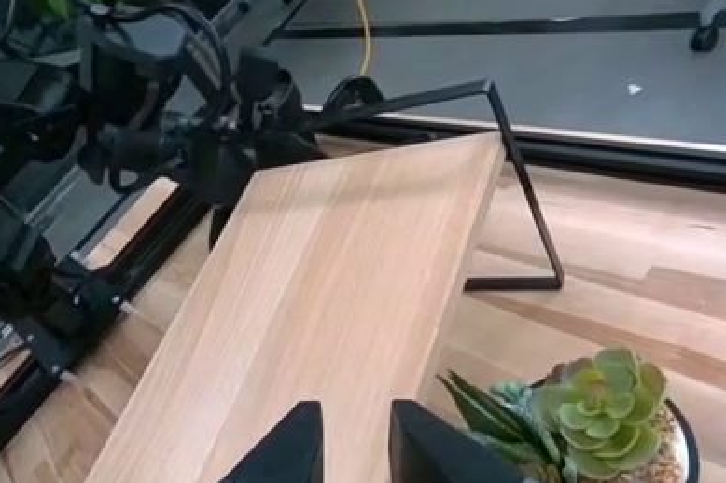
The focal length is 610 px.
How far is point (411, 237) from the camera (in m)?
0.343
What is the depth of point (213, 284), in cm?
41.9
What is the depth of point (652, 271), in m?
0.419
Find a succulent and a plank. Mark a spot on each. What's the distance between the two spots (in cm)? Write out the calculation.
Succulent: at (598, 398), depth ~ 30.7 cm
Plank: at (312, 317), depth ~ 34.7 cm
Offset across the image ~ 15.1 cm
Depth offset = 34.7 - 30.7 = 4.0 cm
Total distance = sqrt(offset across the image**2 + depth offset**2) = sqrt(15.1**2 + 4.0**2) = 15.6 cm
